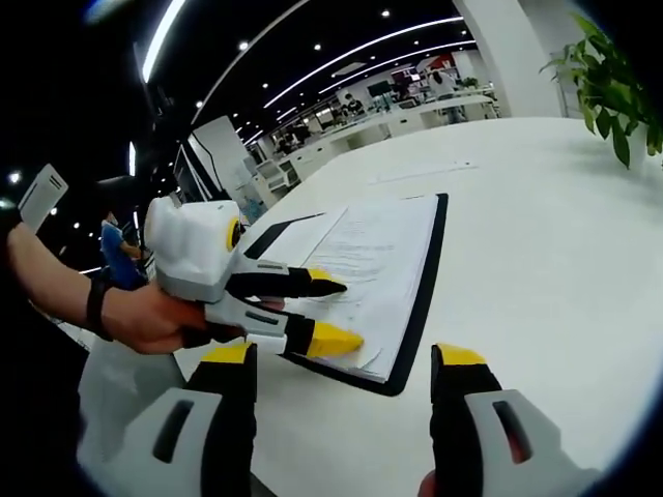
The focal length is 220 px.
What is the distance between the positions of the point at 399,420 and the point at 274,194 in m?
3.695

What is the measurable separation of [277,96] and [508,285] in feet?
19.900

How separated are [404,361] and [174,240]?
7.75 inches

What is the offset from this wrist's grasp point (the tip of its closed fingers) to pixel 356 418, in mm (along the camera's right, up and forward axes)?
(10, -69, 12)

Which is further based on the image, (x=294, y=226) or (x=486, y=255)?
(x=294, y=226)

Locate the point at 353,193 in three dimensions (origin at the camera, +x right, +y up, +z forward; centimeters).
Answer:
(3.5, 15.1, 53.2)

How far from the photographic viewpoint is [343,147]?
2.741 meters

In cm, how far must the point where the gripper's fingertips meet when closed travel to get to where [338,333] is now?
4.6

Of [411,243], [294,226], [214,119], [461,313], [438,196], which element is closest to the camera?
[461,313]

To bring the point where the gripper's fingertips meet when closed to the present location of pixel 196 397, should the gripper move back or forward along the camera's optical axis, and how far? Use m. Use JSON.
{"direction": "back", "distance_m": 0.074}

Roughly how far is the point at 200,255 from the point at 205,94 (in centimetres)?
456.4

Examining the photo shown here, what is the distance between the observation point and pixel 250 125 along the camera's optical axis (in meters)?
4.580

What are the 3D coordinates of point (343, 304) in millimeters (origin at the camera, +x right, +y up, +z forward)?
(4, -55, 231)

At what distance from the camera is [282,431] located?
0.146m

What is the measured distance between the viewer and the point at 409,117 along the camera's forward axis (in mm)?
1882

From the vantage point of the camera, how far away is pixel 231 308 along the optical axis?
0.151 m

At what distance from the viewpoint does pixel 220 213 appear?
142 mm

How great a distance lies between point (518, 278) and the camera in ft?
0.527

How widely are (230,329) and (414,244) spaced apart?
0.730 ft

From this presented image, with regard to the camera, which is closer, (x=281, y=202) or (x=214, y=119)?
(x=281, y=202)

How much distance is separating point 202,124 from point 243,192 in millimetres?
2082

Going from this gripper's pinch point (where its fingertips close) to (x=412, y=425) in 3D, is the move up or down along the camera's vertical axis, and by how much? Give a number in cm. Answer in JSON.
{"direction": "down", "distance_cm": 6.2}

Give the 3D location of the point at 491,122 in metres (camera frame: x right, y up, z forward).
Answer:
(0.619, 0.534, 0.612)

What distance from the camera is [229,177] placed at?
12.764 feet

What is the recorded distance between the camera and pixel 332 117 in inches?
195.12

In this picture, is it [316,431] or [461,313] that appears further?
[461,313]

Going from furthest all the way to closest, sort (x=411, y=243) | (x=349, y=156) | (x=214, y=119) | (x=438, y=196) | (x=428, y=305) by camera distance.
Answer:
(x=214, y=119), (x=349, y=156), (x=438, y=196), (x=411, y=243), (x=428, y=305)
